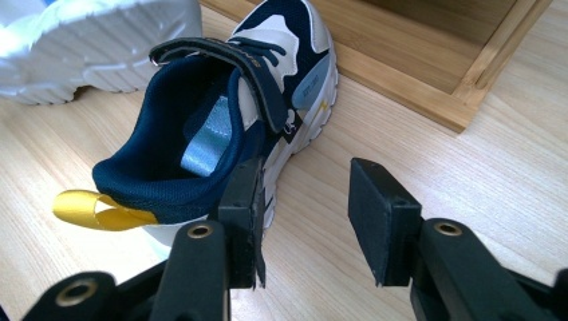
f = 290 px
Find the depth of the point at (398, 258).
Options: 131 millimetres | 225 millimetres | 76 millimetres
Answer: 76 millimetres
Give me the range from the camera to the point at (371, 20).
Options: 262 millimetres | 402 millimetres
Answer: 262 millimetres
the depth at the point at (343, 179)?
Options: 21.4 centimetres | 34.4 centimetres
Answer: 21.4 centimetres
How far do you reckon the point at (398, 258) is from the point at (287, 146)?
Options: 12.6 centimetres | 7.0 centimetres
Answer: 12.6 centimetres
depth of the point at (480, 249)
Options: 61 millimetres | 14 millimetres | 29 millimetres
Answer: 61 millimetres
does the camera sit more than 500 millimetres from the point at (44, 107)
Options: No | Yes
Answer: No
